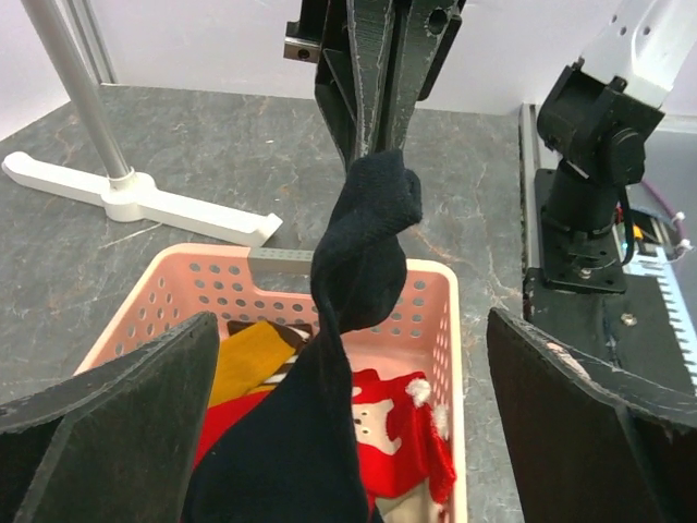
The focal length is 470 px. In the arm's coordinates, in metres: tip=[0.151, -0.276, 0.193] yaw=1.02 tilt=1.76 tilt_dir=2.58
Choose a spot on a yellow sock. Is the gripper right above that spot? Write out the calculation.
Yellow sock: at (256, 351)
Where the gripper would land: (367, 484)
Gap right in the image ≈ -0.076 m
Gap up in the image ≈ 0.108 m
Image right, in the arm's axes = (cos(yaw), sin(yaw)) = (cos(1.02), sin(1.02)) = (0.523, 0.852)
Image up, in the arm's axes = (-sin(yaw), cos(yaw)) = (-0.852, 0.523)
Move = gap right × image right + gap up × image up = -0.076 × (0.523, 0.852) + 0.108 × (-0.852, 0.523) = (-0.132, -0.008) m
Target = tip + move = (0.151, -0.276) + (-0.132, -0.008) = (0.019, -0.284) m
Length of the move = √((-0.132)² + (-0.008)²) = 0.132 m
Lined up (within 0.02 m)? 0.132 ≥ 0.02, so no
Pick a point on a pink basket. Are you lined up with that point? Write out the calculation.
Pink basket: at (198, 278)
Where the gripper would land: (367, 484)
Gap right in the image ≈ -0.122 m
Gap up in the image ≈ 0.159 m
Image right, in the arm's axes = (cos(yaw), sin(yaw)) = (cos(1.02), sin(1.02)) = (0.523, 0.852)
Image up, in the arm's axes = (-sin(yaw), cos(yaw)) = (-0.852, 0.523)
Move = gap right × image right + gap up × image up = -0.122 × (0.523, 0.852) + 0.159 × (-0.852, 0.523) = (-0.199, -0.021) m
Target = tip + move = (0.151, -0.276) + (-0.199, -0.021) = (-0.048, -0.297) m
Length of the move = √((-0.199)² + (-0.021)²) = 0.200 m
Lined up (within 0.02 m)? 0.200 ≥ 0.02, so no
